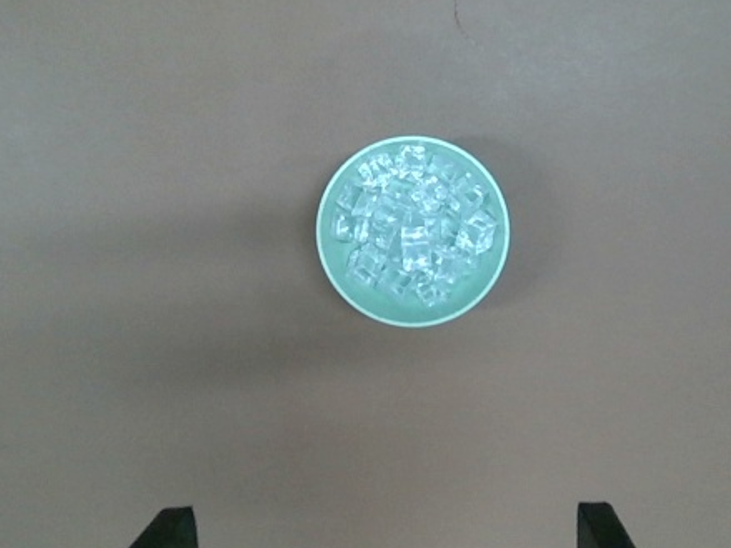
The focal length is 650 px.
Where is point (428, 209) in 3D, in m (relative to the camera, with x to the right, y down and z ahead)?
(0.046, -0.046, 0.461)

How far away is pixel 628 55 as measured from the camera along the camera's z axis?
45.0 cm

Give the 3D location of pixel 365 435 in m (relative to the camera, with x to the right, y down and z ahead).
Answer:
(0.001, 0.135, 0.541)

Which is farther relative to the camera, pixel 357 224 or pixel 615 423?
pixel 615 423

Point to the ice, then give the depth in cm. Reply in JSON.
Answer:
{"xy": [412, 234], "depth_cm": 46.7}

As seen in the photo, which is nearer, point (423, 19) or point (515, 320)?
point (423, 19)

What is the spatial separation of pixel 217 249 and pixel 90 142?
0.122 metres

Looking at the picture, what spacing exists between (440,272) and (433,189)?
6.1cm

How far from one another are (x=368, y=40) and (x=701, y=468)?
1.441 ft

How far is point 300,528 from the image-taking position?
1.865 ft

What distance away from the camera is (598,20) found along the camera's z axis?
447 millimetres

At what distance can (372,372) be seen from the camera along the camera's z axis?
527 mm

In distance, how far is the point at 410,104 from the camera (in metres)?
0.475

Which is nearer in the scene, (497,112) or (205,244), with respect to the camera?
(497,112)

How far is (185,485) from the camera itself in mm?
569

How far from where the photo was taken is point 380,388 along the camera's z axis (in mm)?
530

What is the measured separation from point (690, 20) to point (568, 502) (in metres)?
0.394

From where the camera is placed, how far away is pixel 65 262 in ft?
1.747
